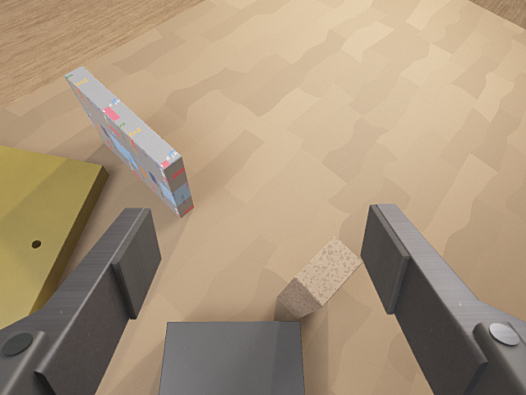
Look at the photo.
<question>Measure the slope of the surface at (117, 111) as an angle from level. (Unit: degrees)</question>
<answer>0 degrees</answer>
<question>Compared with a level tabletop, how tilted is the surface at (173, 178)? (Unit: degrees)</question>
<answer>90 degrees</answer>
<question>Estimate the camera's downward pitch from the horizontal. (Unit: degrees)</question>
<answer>62 degrees</answer>
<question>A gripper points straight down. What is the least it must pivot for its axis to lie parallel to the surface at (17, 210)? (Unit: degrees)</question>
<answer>90 degrees</answer>
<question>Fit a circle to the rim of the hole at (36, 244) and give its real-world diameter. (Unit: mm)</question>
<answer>9 mm</answer>
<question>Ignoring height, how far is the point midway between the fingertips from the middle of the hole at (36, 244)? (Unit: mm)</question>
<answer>221 mm</answer>
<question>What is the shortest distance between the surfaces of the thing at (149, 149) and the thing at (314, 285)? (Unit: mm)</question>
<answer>145 mm</answer>
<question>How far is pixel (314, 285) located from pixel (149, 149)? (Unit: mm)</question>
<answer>186 mm</answer>
